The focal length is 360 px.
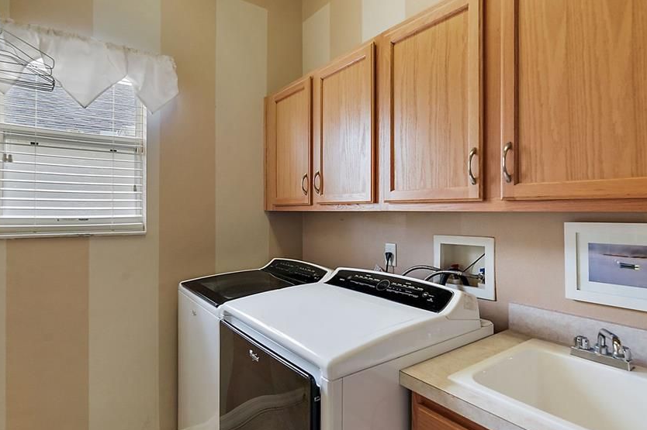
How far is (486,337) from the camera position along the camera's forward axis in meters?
1.35

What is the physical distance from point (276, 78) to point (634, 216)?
6.78 ft

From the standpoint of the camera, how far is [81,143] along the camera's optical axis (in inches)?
71.7

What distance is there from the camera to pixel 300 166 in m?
2.02

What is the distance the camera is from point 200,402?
1.72m

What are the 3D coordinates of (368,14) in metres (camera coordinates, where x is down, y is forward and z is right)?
(-1.14, 2.02, 0.25)

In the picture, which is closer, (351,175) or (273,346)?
(273,346)

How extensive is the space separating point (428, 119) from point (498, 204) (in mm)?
406

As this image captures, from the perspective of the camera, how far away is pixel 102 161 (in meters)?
1.87

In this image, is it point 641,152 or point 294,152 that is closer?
point 641,152

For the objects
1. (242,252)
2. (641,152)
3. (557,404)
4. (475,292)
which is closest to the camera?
(641,152)

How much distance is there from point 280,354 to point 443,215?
969mm

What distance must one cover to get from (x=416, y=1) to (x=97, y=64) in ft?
5.18

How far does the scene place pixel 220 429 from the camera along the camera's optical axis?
1531mm

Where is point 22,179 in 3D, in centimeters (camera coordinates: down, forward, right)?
(-17, 168, -140)

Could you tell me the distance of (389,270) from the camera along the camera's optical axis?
190cm

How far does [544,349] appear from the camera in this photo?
122 centimetres

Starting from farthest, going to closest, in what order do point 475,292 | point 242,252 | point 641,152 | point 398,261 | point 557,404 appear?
point 242,252 → point 398,261 → point 475,292 → point 557,404 → point 641,152

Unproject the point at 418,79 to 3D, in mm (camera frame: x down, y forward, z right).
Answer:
(-515, 1354, 360)

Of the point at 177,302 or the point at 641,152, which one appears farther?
the point at 177,302

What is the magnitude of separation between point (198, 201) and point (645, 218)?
2022 millimetres

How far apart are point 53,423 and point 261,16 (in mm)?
2569

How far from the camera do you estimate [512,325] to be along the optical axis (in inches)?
55.5
